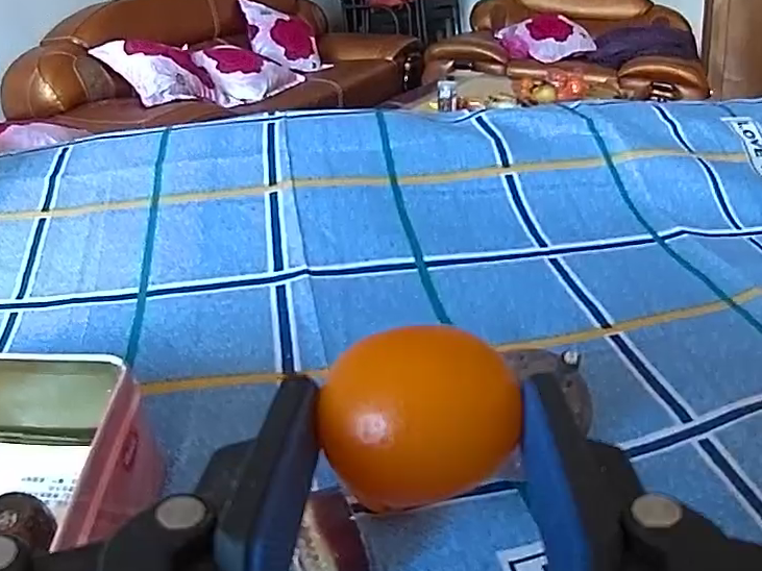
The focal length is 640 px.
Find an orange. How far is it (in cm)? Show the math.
Pixel: (416, 408)
Endpoints: (399, 328), (439, 499)
Span in pixels = sqrt((439 - 399)**2 + (499 - 328)**2) = 176 px
True span ~ 3.2 cm
Distance from the camera = focal length * true span / span in pixels = 640 * 3.2 / 176 = 11.6 cm
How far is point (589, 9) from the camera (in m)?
3.556
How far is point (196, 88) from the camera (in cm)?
220.0
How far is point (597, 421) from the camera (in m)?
0.246
